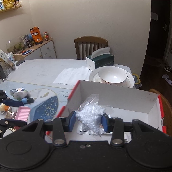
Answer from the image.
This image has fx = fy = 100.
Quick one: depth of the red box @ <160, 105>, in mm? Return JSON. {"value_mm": 222}
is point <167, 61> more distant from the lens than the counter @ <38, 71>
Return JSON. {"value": true}
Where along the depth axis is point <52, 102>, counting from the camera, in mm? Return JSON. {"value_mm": 411}
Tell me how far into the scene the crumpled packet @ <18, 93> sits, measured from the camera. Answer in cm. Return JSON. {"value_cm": 38.8}
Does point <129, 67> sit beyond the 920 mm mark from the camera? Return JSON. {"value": true}
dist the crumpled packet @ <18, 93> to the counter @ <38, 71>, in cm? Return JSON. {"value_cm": 27.8}
